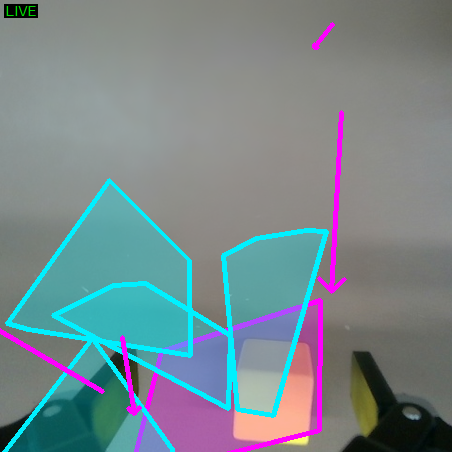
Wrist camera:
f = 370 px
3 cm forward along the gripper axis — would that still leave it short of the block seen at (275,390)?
Yes
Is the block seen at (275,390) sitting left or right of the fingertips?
right
